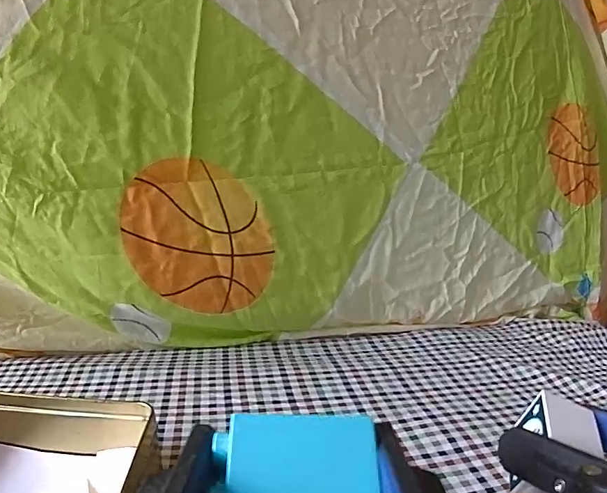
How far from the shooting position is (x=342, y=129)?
1.447ft

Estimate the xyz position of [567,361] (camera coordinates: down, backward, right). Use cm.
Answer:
(12.2, -42.8, 32.0)

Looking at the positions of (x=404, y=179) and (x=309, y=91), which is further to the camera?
(x=404, y=179)

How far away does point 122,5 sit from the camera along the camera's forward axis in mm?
352

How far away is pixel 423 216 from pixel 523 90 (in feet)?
0.831

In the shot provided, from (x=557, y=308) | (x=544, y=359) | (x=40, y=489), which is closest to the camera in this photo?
(x=40, y=489)

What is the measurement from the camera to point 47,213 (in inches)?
14.18

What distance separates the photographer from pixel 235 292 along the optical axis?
1.404ft

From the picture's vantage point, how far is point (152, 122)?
0.380 metres

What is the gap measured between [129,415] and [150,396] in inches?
4.61

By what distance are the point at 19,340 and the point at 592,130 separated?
0.845 meters

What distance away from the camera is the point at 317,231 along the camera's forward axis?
0.448 m

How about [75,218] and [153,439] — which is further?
[75,218]

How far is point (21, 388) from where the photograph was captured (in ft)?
1.115

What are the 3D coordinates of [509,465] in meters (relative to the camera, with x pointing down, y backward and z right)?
(0.081, -0.134, 0.081)

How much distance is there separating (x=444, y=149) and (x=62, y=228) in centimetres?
42.5

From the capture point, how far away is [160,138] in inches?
15.14

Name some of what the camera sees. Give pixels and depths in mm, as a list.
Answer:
- blue block (303, 478): 89 mm
- basketball sheet (191, 130): 391 mm
- gold tin (24, 412): 230 mm
